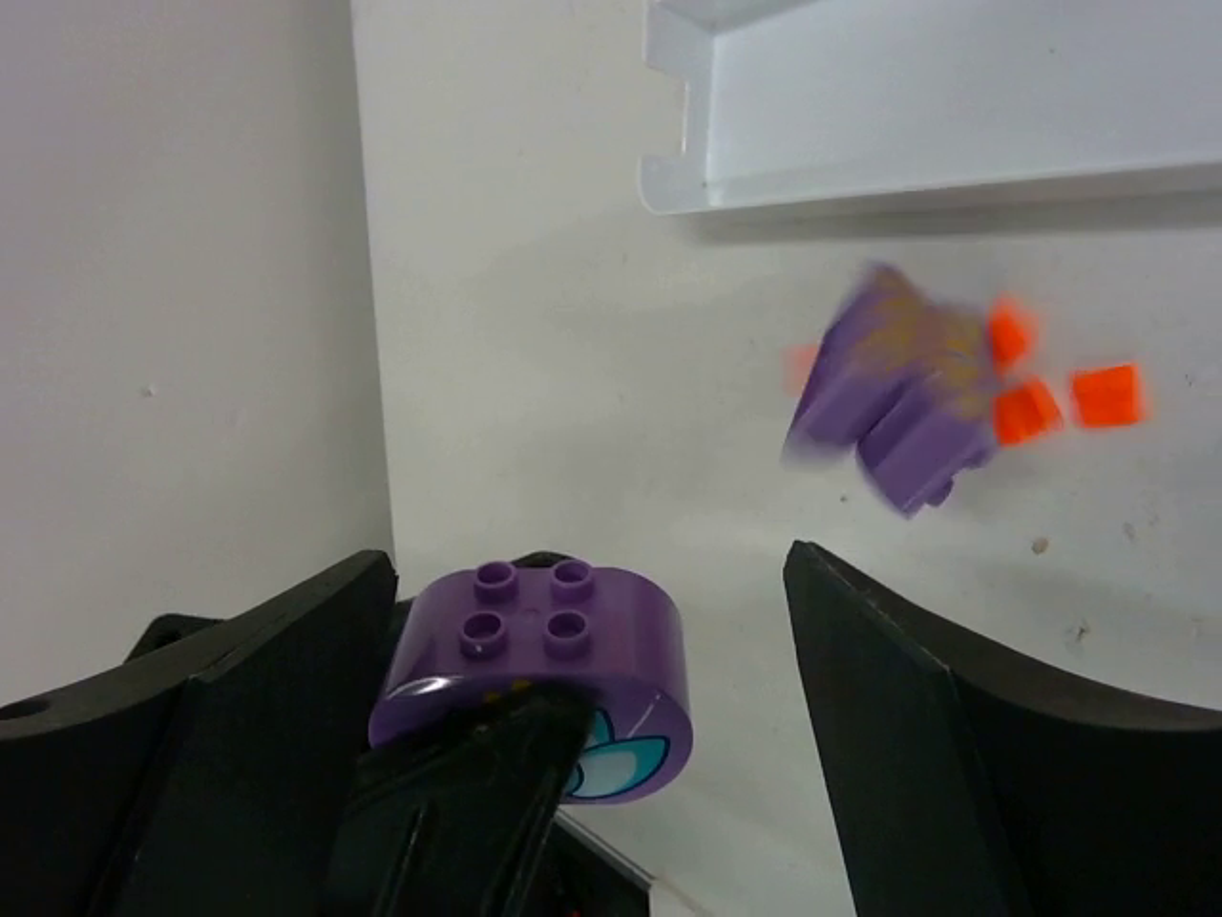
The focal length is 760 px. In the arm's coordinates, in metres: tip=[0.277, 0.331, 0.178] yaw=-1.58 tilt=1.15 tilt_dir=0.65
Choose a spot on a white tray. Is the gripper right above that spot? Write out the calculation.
White tray: pixel (833, 104)
Where the gripper would land: (984, 501)
Offset right in the picture ≈ -0.049 m
Offset up in the picture ≈ 0.136 m
Picture right, in the arm's axes = (cos(yaw), sin(yaw)) = (cos(-1.58), sin(-1.58)) = (-0.009, -1.000)
Picture up, in the arm's axes = (-sin(yaw), cos(yaw)) = (1.000, -0.009)
Move = offset right * picture right + offset up * picture up = -0.049 * (-0.009, -1.000) + 0.136 * (1.000, -0.009) = (0.136, 0.048) m
New position = tip + move = (0.277, 0.331) + (0.136, 0.048) = (0.413, 0.379) m
Distance to move = sqrt(0.136^2 + 0.048^2) = 0.144 m
Lined up (within 0.02 m)? 0.144 >= 0.02, so no
